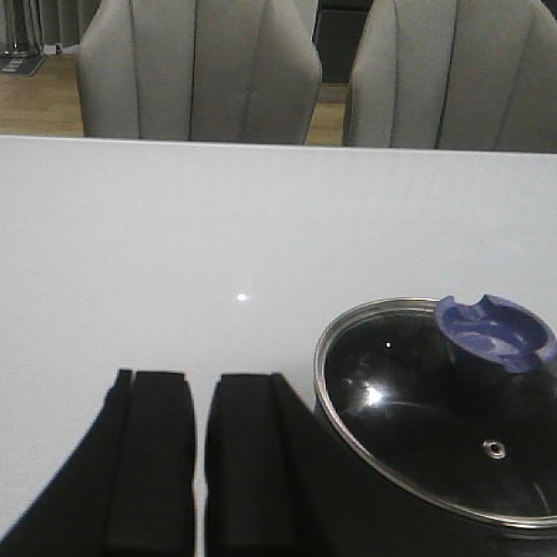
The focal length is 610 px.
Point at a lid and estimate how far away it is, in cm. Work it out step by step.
Position in the image: (463, 400)
Edge pixels: (457, 305), (457, 512)
Apparent span = 512 - 305 = 207 px
Real span: about 11.3 cm
Depth = focal length * real span / apparent span = 610 * 11.3 / 207 = 33.3 cm
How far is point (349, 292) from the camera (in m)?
0.582
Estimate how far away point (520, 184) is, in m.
0.803
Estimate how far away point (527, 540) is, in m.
0.282
